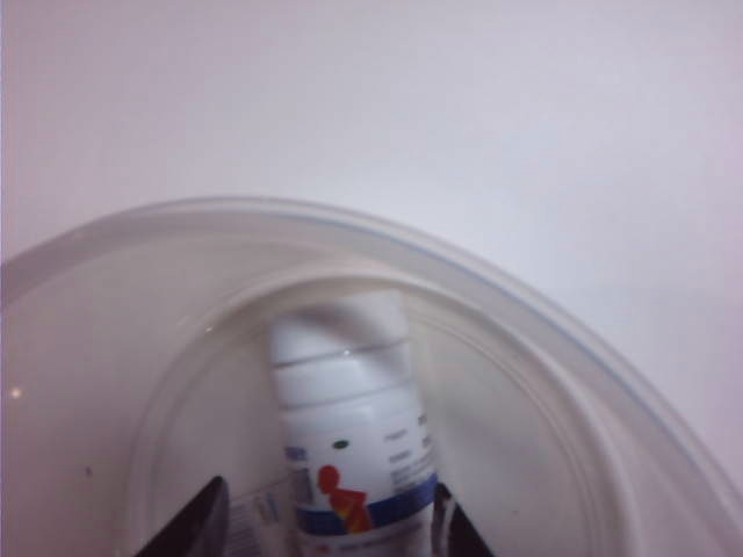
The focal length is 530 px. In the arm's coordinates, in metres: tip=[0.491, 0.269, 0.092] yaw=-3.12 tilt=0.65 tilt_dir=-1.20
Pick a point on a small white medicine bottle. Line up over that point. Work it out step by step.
Small white medicine bottle: pixel (346, 429)
Spot straight below the gripper: (338, 473)
Offset right in the picture: about 0.001 m
Offset up in the picture: about 0.008 m
Picture right, in the arm's axes = (cos(yaw), sin(yaw)) = (cos(-3.12), sin(-3.12)) = (-1.000, -0.022)
Picture up, in the arm's axes = (-sin(yaw), cos(yaw)) = (0.022, -1.000)
Move = offset right * picture right + offset up * picture up = 0.001 * (-1.000, -0.022) + 0.008 * (0.022, -1.000) = (-0.001, -0.008) m
Goal = tip + move = (0.491, 0.269) + (-0.001, -0.008) = (0.490, 0.261) m
Distance to move = sqrt((-0.001)^2 + (-0.008)^2) = 0.008 m
Lined up before moving (within 0.02 m)? 0.008 < 0.02, so yes
